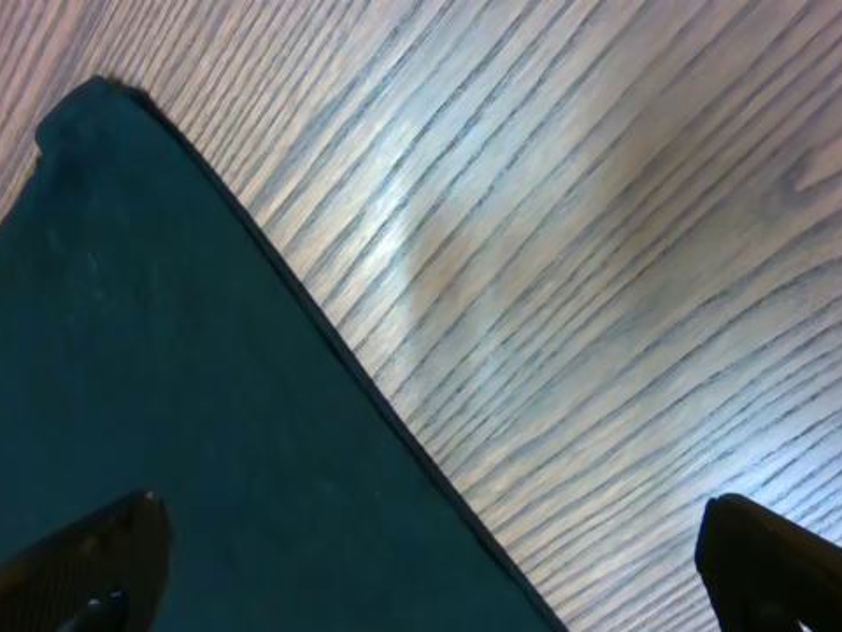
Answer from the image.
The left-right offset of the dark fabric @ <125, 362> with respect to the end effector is 12.4 cm left.
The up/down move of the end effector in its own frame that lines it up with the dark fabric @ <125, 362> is 4.1 cm down.
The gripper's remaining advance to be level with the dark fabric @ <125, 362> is 12.6 cm.
